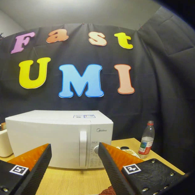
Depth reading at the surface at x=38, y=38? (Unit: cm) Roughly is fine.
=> 76 centimeters
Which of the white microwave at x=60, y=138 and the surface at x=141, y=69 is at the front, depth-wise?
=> the white microwave at x=60, y=138
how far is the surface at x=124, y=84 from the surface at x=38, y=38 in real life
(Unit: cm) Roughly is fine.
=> 99 centimeters
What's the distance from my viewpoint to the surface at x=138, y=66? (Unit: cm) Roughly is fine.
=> 86 centimeters
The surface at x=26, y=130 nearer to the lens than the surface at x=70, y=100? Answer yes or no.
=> yes
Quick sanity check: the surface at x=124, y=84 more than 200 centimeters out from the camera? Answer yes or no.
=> no
